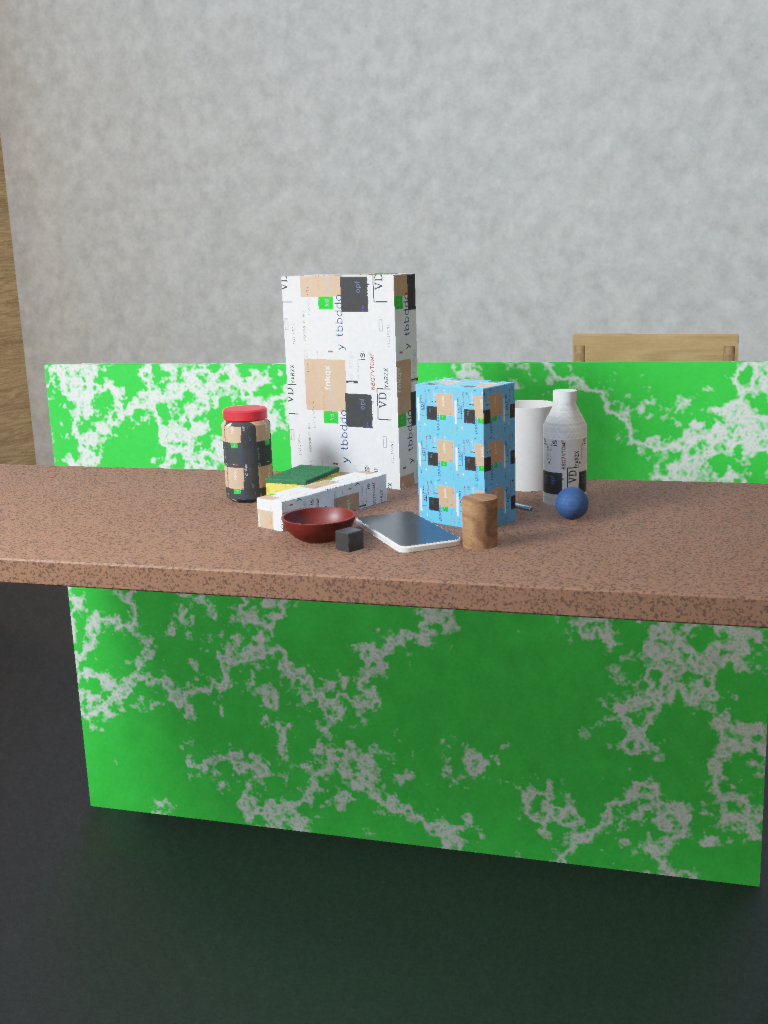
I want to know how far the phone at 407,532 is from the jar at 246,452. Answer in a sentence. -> The direct distance between the phone at 407,532 and the jar at 246,452 works out to 0.30 m.
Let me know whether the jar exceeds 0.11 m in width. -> no
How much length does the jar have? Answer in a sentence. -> A ruler laid along the jar would read about 0.13 m.
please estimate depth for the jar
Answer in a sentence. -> The depth of the jar is 1.50 m.
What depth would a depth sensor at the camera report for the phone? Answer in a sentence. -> The z-distance from the camera to the phone is 1.31 m.
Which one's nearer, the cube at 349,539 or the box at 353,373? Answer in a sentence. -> Between the cube at 349,539 and the box at 353,373, the lens is nearest to the cube.
